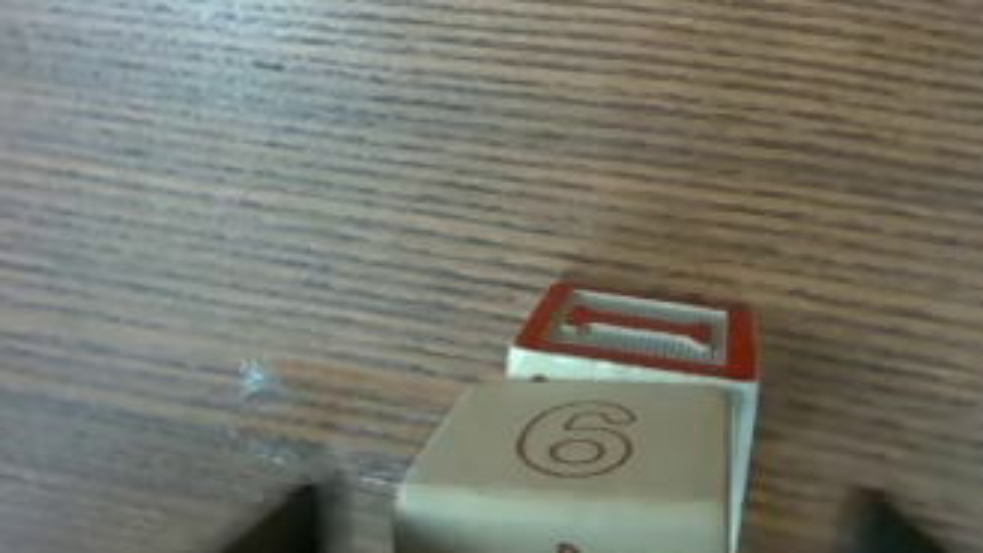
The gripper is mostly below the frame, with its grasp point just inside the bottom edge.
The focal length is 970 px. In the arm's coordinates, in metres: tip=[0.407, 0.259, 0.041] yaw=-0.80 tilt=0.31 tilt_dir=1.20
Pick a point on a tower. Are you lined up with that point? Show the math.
Tower: at (572, 518)
Where the gripper would land: (586, 532)
Error right in the image ≈ 0.000 m
Error up in the image ≈ 0.006 m
Image right, in the arm's axes = (cos(yaw), sin(yaw)) = (cos(-0.80), sin(-0.80)) = (0.697, -0.717)
Image up, in the arm's axes = (-sin(yaw), cos(yaw)) = (0.717, 0.697)
Move = error right · image right + error up · image up = 0.000 · (0.697, -0.717) + 0.006 · (0.717, 0.697) = (0.004, 0.004) m
New position = tip + move = (0.407, 0.259) + (0.004, 0.004) = (0.411, 0.263) m
Length of the move = √(0.004² + 0.004²) = 0.006 m
Lined up (within 0.02 m)? 0.006 < 0.02, so yes
